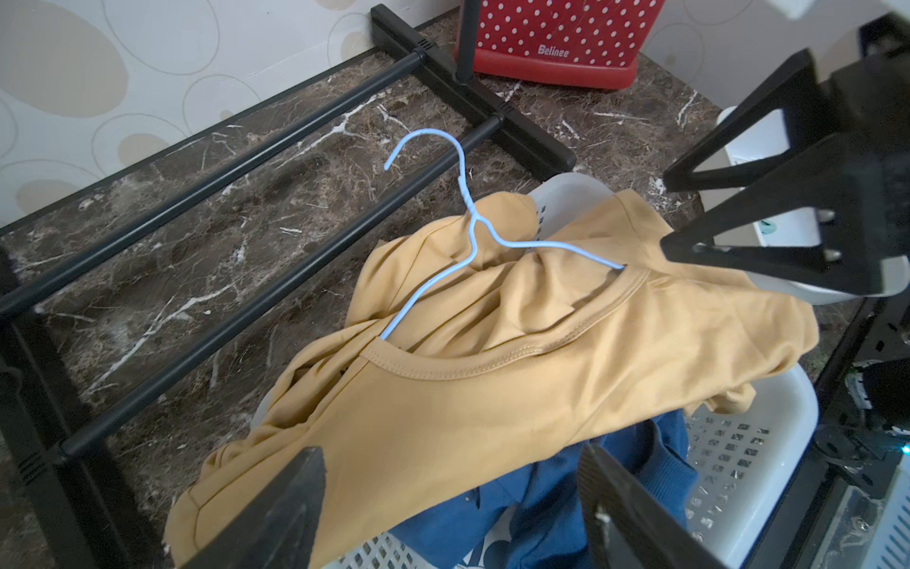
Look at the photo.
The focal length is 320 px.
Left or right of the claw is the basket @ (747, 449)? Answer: Right, that's it.
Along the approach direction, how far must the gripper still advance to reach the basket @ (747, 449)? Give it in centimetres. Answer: About 9.8 cm along the axis.
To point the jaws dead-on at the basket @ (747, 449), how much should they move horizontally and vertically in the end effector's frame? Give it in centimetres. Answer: Go 22.2 cm right and 12.3 cm down.
